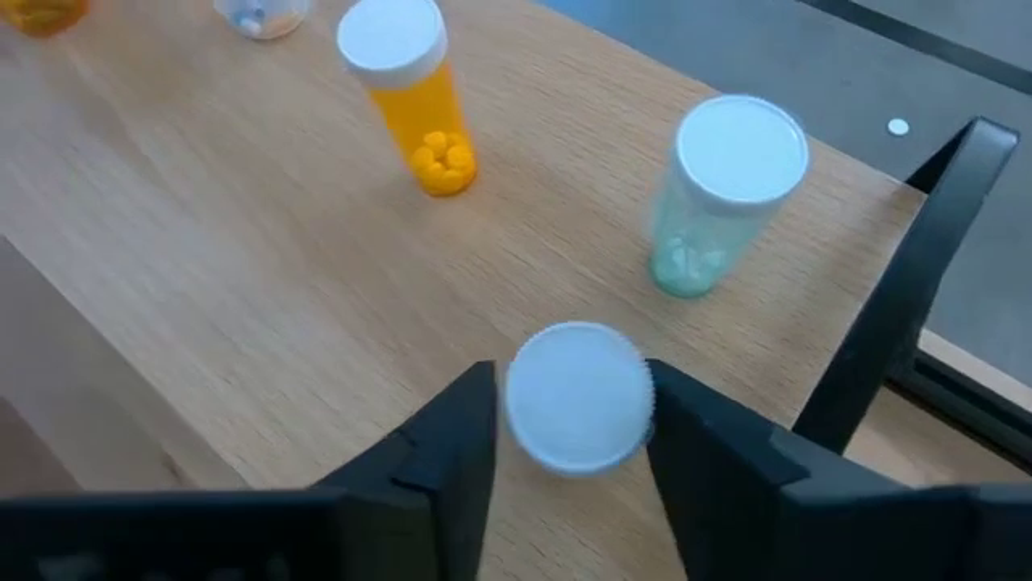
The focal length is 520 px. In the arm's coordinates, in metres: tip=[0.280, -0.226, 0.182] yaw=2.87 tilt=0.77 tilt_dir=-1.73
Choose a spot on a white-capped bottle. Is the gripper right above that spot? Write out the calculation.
White-capped bottle: pixel (578, 396)
Spot straight below the gripper: (574, 381)
Offset right in the image ≈ 0.001 m
Offset up in the image ≈ -0.007 m
Image right, in the arm's axes = (cos(yaw), sin(yaw)) = (cos(2.87), sin(2.87)) = (-0.963, 0.268)
Image up, in the arm's axes = (-sin(yaw), cos(yaw)) = (-0.268, -0.963)
Move = offset right × image right + offset up × image up = 0.001 × (-0.963, 0.268) + (-0.007) × (-0.268, -0.963) = (0.001, 0.007) m
Goal = tip + move = (0.280, -0.226) + (0.001, 0.007) = (0.281, -0.219) m
Distance to move = √(0.001² + 0.007²) = 0.007 m
Lined up (within 0.02 m)? 0.007 < 0.02, so yes
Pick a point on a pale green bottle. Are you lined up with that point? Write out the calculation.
Pale green bottle: pixel (721, 202)
Spot straight below the gripper: (574, 381)
Offset right in the image ≈ 0.031 m
Offset up in the image ≈ 0.031 m
Image right, in the arm's axes = (cos(yaw), sin(yaw)) = (cos(2.87), sin(2.87)) = (-0.963, 0.268)
Image up, in the arm's axes = (-sin(yaw), cos(yaw)) = (-0.268, -0.963)
Move = offset right × image right + offset up × image up = 0.031 × (-0.963, 0.268) + 0.031 × (-0.268, -0.963) = (-0.038, -0.022) m
Goal = tip + move = (0.280, -0.226) + (-0.038, -0.022) = (0.242, -0.248) m
Distance to move = √((-0.038)² + (-0.022)²) = 0.044 m
Lined up (within 0.02 m)? 0.044 ≥ 0.02, so no
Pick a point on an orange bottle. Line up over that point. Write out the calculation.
Orange bottle: pixel (407, 97)
Spot straight below the gripper: (574, 381)
Offset right in the image ≈ -0.040 m
Offset up in the image ≈ 0.072 m
Image right, in the arm's axes = (cos(yaw), sin(yaw)) = (cos(2.87), sin(2.87)) = (-0.963, 0.268)
Image up, in the arm's axes = (-sin(yaw), cos(yaw)) = (-0.268, -0.963)
Move = offset right × image right + offset up × image up = -0.040 × (-0.963, 0.268) + 0.072 × (-0.268, -0.963) = (0.019, -0.080) m
Goal = tip + move = (0.280, -0.226) + (0.019, -0.080) = (0.299, -0.306) m
Distance to move = √(0.019² + (-0.080)²) = 0.082 m
Lined up to begin with (within 0.02 m)? 0.082 ≥ 0.02, so no
